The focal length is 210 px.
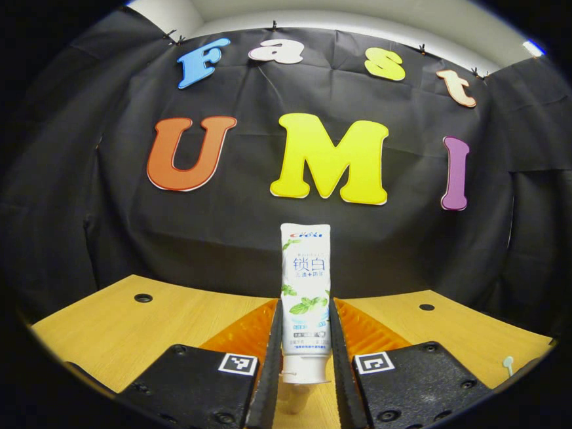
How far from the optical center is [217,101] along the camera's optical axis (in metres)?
0.594

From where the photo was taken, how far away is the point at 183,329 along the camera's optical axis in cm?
34.6

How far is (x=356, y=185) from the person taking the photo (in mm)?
554

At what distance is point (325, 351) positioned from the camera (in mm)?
90

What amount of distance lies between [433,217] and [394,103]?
47.5cm

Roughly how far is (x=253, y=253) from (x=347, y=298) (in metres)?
0.330

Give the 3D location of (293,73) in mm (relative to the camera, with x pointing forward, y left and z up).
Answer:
(588, -12, 569)

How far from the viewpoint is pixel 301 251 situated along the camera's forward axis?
135mm

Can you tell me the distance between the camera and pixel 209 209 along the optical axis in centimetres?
56.1

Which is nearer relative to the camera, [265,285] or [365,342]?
[365,342]

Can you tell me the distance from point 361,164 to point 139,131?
76.1 cm

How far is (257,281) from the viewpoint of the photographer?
56.7 centimetres

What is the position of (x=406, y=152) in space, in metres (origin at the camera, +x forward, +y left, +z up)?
(0.560, -0.378, 0.228)

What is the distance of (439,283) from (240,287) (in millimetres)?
699

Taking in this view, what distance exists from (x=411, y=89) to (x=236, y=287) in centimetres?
102.8

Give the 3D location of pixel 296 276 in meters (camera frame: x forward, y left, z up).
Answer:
(0.126, -0.006, -0.044)

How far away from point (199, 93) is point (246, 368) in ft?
2.736

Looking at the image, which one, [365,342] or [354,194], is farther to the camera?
[354,194]

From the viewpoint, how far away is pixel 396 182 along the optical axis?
0.556m

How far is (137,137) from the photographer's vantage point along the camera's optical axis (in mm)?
549
